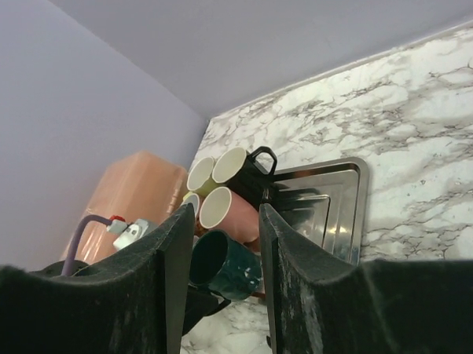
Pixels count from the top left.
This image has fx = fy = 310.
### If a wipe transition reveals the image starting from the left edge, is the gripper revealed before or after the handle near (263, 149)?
before

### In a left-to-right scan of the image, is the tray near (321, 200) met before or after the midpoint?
after

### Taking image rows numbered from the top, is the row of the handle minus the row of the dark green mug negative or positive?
negative

